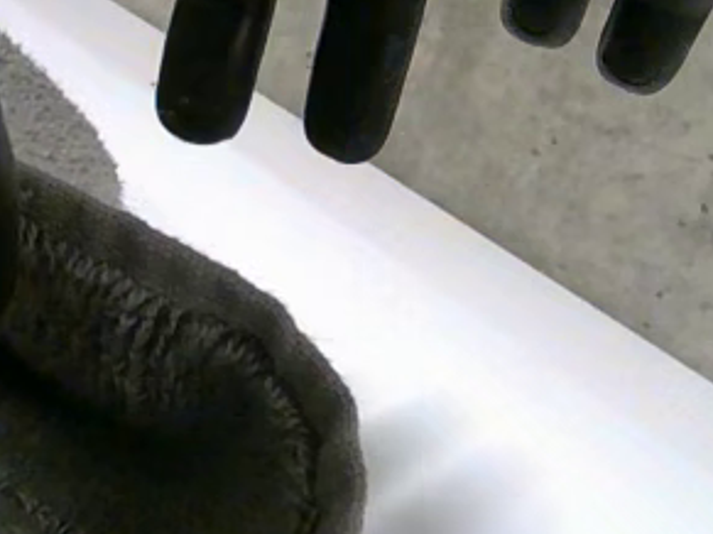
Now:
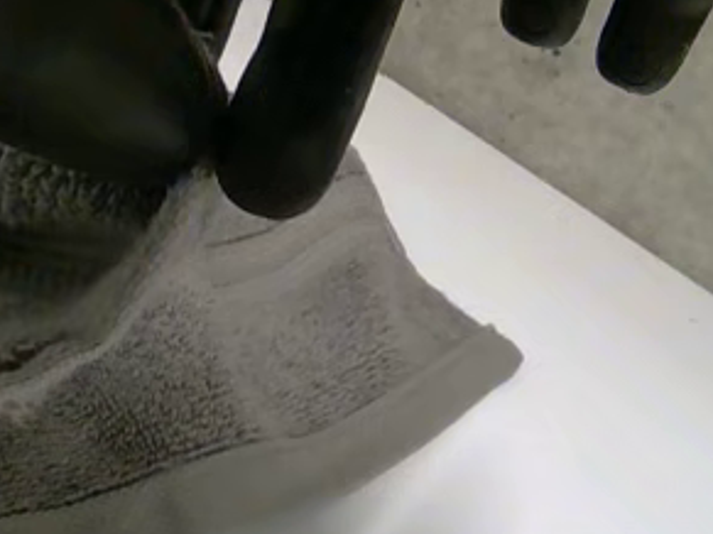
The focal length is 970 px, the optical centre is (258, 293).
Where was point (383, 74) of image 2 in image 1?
[489, 239]
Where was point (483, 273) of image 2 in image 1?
[681, 525]
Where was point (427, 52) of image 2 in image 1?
[547, 212]
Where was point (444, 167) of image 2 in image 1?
[590, 363]
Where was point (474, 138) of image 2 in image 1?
[612, 322]
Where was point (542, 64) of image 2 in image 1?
[704, 230]
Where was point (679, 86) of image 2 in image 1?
out of view
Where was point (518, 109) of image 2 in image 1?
[670, 285]
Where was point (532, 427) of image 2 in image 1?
out of view
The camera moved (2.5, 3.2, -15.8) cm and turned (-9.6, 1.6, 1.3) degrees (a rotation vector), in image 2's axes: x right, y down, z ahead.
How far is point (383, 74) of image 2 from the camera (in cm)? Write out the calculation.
In image 1: (489, 239)
Lens distortion: small
Without the rotation = (489, 239) rotated by (9.6, -1.6, -1.3) degrees = (463, 69)
Parallax in x = 463 - 383 = 80 px
Pixels from centre = 463 - 258 = 205 px
Depth = (focal length · move right - pixels from centre · move ahead) / parallax = (970 · 2.5 - 205 · (-15.8)) / 80 = (2425 - (-3239)) / 80 = 5664 / 80 = 70.8 cm
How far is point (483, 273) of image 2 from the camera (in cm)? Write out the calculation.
In image 1: (681, 525)
Lens distortion: small
Without the rotation = (681, 525) rotated by (9.6, -1.6, -1.3) degrees = (642, 348)
Parallax in x = 642 - 483 = 159 px
Pixels from centre = 642 - 258 = 384 px
Depth = (focal length · move right - pixels from centre · move ahead) / parallax = (970 · 2.5 - 384 · (-15.8)) / 159 = (2425 - (-6067.2)) / 159 = 8492.2 / 159 = 53.4 cm
